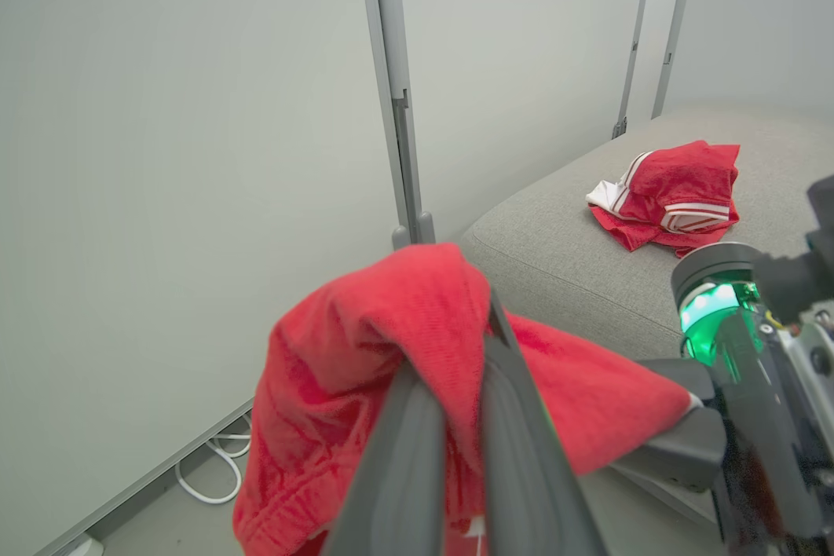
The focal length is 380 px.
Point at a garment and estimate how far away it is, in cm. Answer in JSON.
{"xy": [665, 207], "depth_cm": 45.4}
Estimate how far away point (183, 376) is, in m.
0.56
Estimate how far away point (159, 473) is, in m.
0.58
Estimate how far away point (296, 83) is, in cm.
54.8
